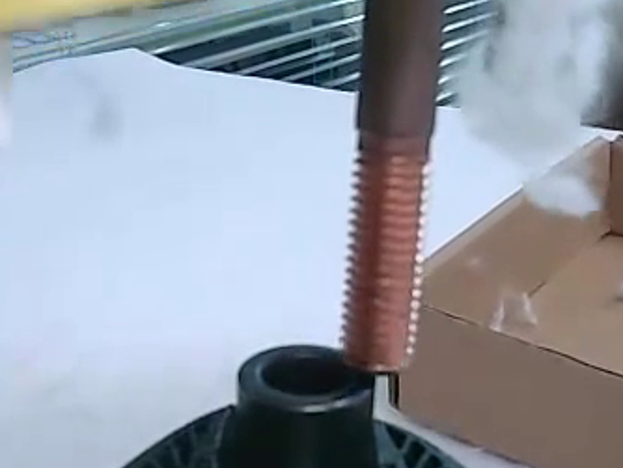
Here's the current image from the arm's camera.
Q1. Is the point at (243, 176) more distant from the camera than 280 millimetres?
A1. Yes.

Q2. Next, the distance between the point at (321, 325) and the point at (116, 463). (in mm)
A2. Roughly 93 millimetres in a straight line.

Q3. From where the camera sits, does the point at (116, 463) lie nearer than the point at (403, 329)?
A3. No.

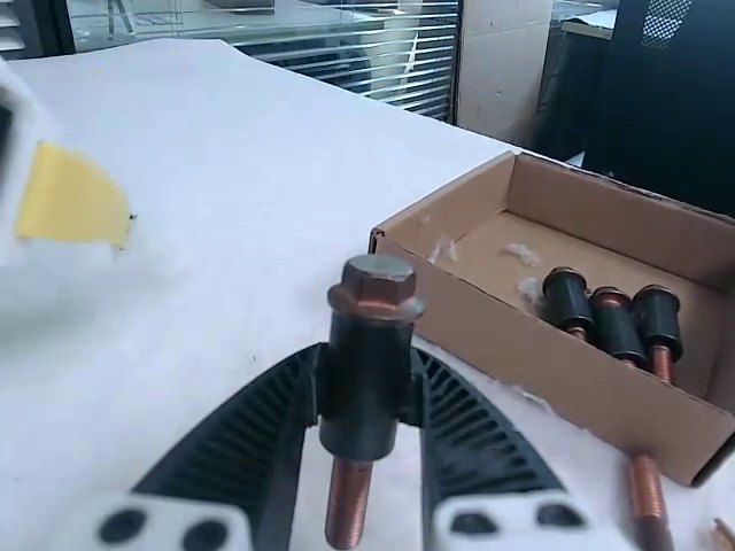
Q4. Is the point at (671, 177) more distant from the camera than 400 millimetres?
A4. Yes.

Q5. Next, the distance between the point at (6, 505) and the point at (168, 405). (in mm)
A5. Roughly 57 millimetres in a straight line.

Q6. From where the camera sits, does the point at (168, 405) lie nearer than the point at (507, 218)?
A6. Yes.

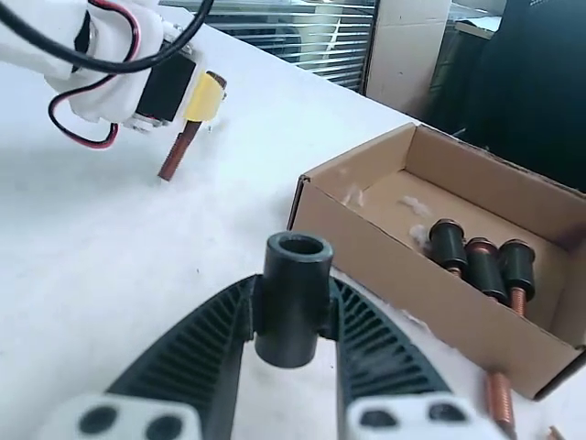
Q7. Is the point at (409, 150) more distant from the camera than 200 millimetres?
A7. Yes.

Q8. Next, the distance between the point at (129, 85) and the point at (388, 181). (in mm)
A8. Roughly 211 millimetres in a straight line.

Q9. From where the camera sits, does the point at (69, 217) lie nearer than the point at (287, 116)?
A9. Yes.

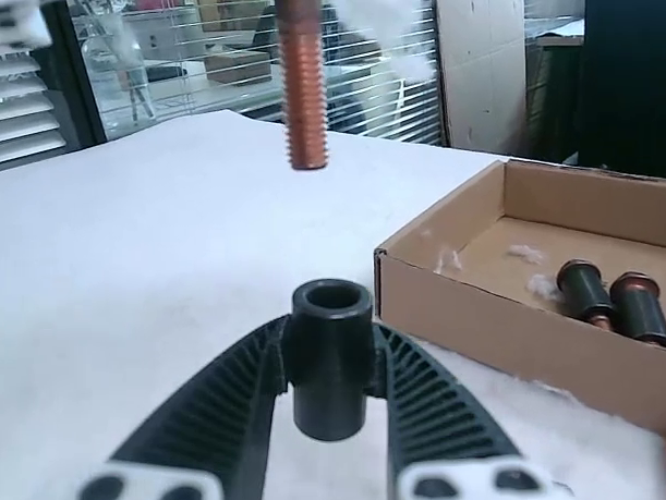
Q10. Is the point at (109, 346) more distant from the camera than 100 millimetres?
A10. Yes.

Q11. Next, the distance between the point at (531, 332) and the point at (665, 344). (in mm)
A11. Roughly 55 millimetres in a straight line.

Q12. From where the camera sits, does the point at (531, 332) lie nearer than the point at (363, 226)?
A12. Yes.

